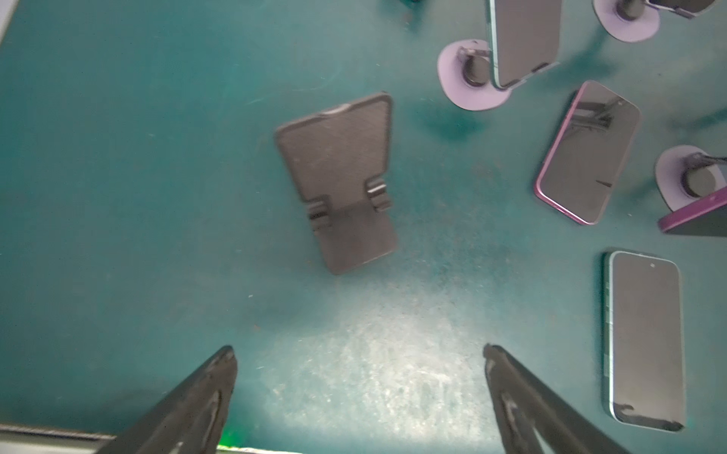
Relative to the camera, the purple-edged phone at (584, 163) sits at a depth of 272 mm.
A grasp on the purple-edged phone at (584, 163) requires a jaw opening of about 78 mm.
